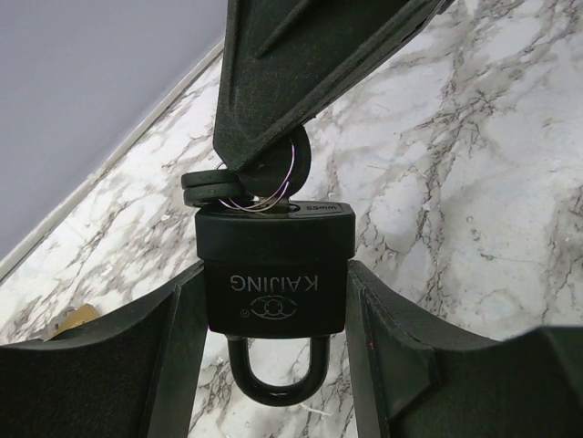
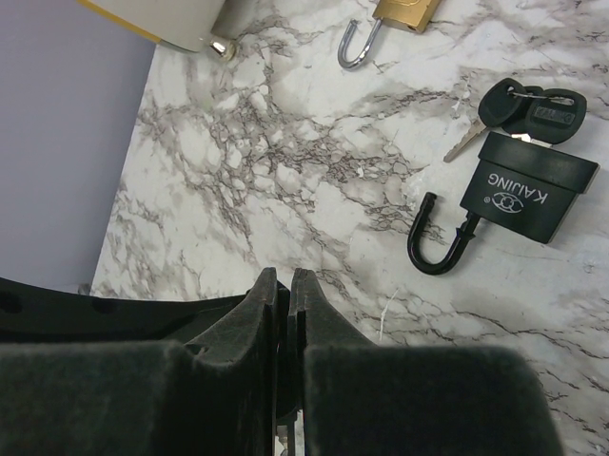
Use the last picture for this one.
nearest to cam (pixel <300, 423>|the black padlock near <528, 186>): pixel <300, 423>
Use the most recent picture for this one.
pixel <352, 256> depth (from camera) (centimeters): 30.6
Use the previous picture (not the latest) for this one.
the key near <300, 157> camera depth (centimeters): 12.2
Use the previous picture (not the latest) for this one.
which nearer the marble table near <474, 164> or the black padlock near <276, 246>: black padlock
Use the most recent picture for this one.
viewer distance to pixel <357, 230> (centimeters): 30.5
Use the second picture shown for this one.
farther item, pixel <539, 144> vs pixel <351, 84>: pixel <351, 84>
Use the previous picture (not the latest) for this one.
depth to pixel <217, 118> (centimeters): 11.8
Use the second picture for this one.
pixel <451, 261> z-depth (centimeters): 24.1
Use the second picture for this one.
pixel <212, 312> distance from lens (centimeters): 16.5
